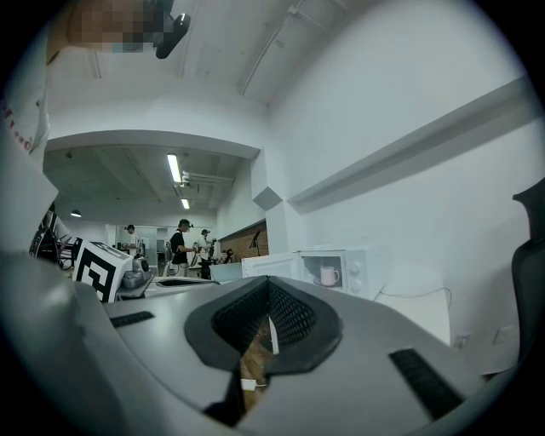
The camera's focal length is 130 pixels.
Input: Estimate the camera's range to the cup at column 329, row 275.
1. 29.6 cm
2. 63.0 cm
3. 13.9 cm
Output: 2
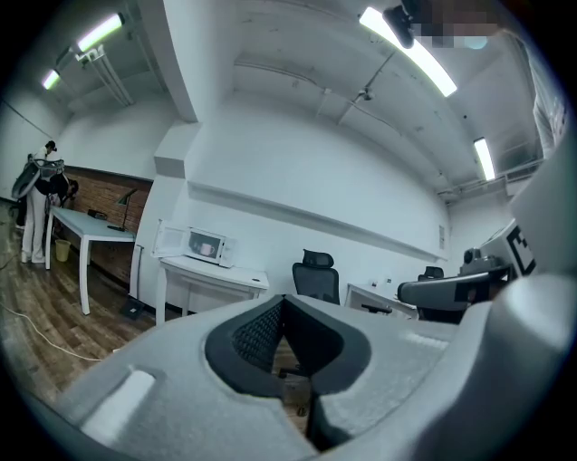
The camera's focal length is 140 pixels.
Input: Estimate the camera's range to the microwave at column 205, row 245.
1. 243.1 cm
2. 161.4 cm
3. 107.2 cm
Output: 3
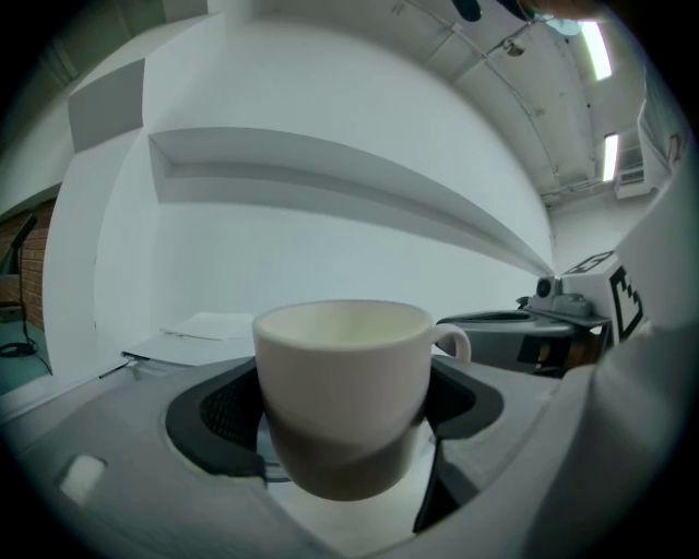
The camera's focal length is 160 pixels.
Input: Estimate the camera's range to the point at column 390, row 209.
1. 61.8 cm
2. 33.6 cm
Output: 1
